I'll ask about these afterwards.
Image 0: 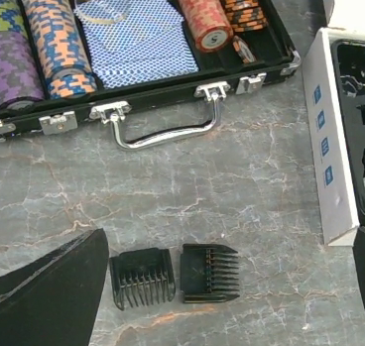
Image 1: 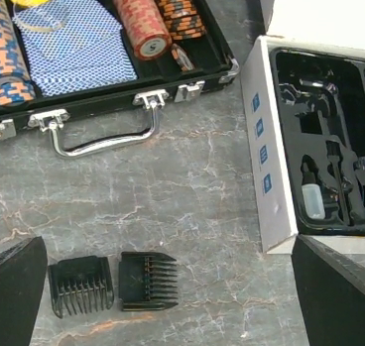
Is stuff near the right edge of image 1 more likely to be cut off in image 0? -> yes
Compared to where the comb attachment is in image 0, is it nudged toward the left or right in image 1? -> left
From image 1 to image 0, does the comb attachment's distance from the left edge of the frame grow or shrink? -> grow
